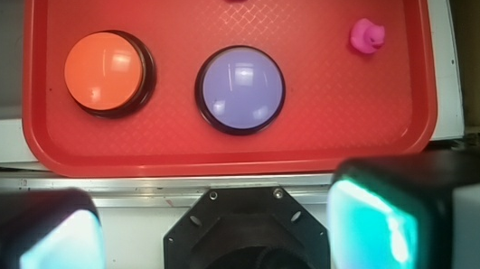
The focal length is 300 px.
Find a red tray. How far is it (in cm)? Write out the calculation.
Pixel: (354, 104)
Endpoints: (26, 33), (428, 21)
Apparent size = sqrt((428 - 26)^2 + (33 - 21)^2) = 402 px
True size: about 41.2 cm
Depth = focal length * true size / apparent size = 300 * 41.2 / 402 = 30.7 cm
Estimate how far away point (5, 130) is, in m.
0.294
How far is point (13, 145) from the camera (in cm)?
29.3
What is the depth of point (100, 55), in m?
0.265
